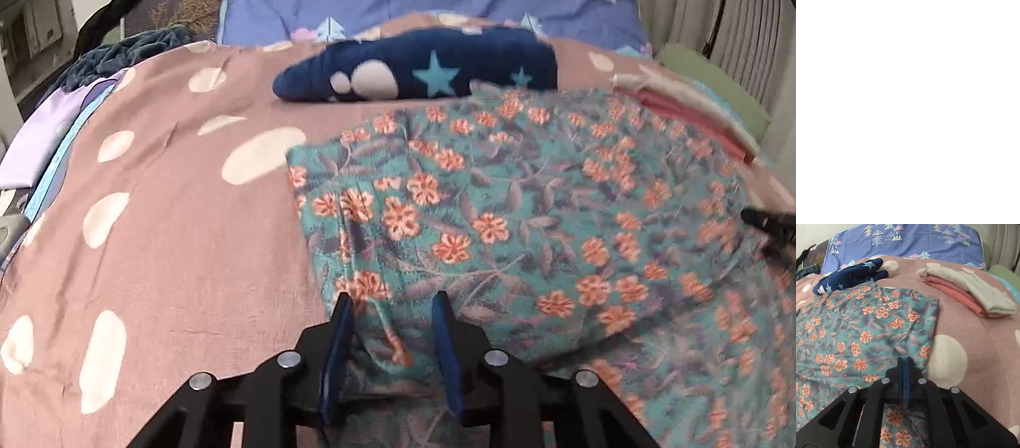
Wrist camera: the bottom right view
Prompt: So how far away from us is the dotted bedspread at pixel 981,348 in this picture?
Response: about 11.9 centimetres

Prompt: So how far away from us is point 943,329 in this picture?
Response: about 14.3 centimetres

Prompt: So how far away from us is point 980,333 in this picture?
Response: about 13.6 centimetres

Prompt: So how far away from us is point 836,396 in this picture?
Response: about 8.9 centimetres

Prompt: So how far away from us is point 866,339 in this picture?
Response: about 13.5 centimetres

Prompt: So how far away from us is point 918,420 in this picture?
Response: about 7.4 centimetres

